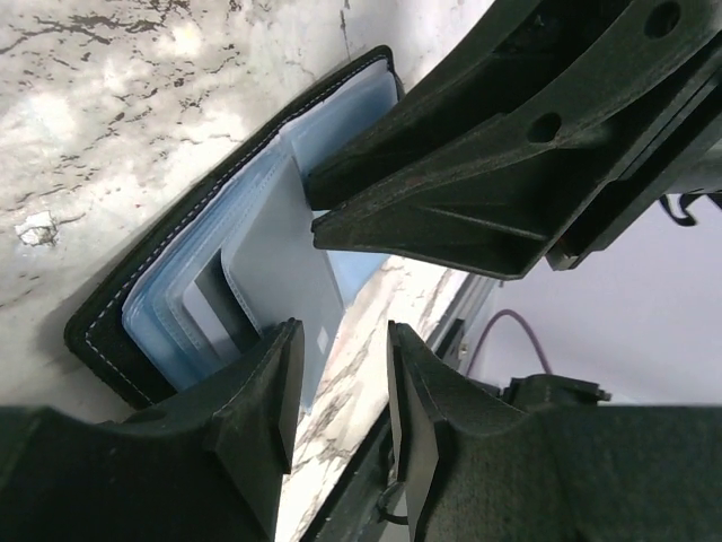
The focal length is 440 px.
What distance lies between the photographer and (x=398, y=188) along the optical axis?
5.43 inches

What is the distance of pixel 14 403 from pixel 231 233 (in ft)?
0.214

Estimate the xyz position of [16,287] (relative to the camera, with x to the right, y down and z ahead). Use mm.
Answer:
(-72, 2, 90)

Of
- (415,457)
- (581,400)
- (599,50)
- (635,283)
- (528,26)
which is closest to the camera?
(415,457)

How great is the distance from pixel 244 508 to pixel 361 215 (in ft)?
0.297

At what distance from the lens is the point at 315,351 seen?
184 mm

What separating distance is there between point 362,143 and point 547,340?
0.614 metres

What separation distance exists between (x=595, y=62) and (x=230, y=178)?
104mm

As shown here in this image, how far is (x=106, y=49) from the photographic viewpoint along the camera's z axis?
3.73 inches

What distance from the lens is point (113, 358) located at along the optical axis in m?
0.108

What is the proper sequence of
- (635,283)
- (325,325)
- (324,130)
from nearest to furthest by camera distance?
(324,130) → (325,325) → (635,283)

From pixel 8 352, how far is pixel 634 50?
15.4 centimetres

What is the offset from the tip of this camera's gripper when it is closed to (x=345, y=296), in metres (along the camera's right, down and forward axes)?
(-0.002, -0.009, 0.060)

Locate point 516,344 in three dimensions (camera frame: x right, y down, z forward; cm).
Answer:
(24.2, 10.9, 70.5)

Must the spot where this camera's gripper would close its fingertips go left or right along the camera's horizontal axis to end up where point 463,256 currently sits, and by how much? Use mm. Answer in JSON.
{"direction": "right", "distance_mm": 43}

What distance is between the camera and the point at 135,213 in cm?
11.0

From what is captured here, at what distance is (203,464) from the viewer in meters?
0.061

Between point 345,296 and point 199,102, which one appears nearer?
point 199,102

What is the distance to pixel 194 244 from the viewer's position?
12.1 cm

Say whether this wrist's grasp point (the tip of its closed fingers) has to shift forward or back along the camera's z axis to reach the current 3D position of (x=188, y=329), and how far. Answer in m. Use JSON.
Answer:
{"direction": "back", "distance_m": 0.025}

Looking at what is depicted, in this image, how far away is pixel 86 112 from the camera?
0.309 feet

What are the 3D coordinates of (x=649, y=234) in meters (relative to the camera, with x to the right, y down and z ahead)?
(0.357, -0.053, 0.550)

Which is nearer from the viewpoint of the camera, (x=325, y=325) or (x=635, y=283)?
(x=325, y=325)

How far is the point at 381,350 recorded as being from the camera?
0.966 feet

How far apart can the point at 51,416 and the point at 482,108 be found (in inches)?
5.93

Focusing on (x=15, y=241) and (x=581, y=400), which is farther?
(x=581, y=400)

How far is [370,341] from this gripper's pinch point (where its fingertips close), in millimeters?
127
